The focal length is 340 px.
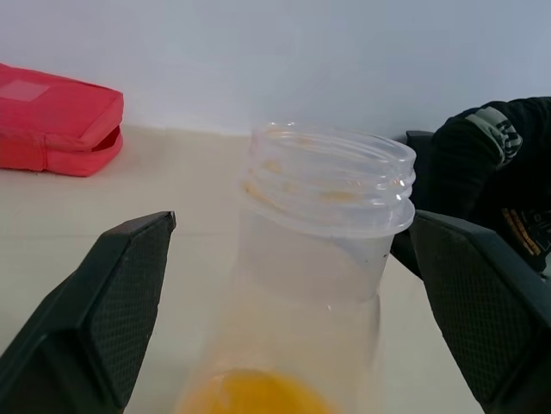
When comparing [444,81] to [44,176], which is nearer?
[44,176]

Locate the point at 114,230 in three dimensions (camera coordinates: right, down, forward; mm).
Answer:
(-36, 5, 75)

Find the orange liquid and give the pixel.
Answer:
[254, 393]

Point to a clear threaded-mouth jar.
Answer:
(328, 215)

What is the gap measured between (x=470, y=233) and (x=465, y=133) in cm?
79.4

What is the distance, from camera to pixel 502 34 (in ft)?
2.643

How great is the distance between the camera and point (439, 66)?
2.651ft

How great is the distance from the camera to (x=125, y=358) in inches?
2.60

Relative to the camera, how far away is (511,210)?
0.850 m

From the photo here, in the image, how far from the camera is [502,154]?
0.744m

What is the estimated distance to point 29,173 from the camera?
0.397 metres

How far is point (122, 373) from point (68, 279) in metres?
0.021

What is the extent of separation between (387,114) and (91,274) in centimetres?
87.3

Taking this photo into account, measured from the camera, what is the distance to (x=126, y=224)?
8.2 cm

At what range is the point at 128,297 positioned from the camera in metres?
0.068

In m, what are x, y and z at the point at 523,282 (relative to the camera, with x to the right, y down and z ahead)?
(0.045, 0.014, 0.061)

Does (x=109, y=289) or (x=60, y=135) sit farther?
(x=60, y=135)

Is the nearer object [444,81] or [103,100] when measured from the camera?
[103,100]
